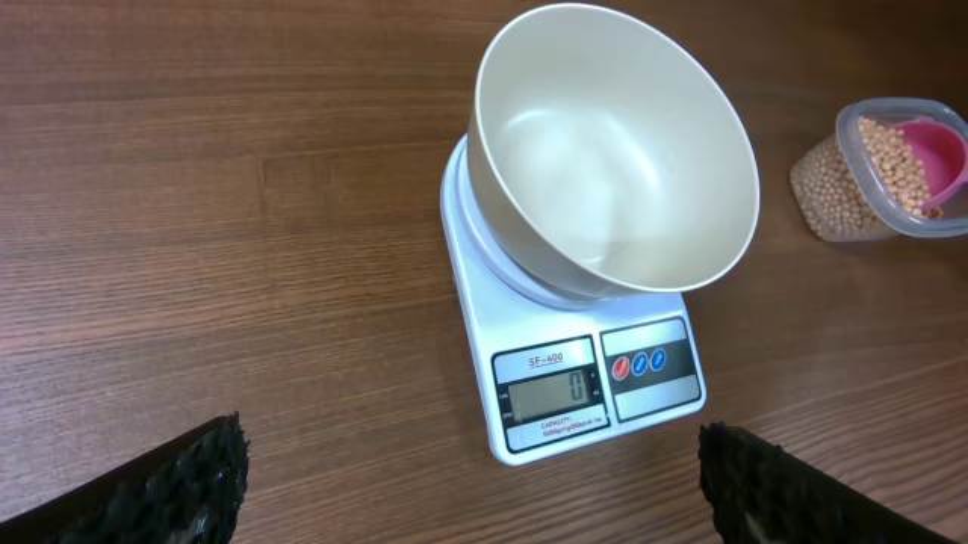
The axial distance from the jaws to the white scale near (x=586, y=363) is 7 inches.
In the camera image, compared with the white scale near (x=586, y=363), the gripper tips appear lower.
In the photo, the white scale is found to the right of the gripper.
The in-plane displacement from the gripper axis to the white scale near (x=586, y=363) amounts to 2 inches to the right and 4 inches down.
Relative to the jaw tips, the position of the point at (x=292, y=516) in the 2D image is lower.
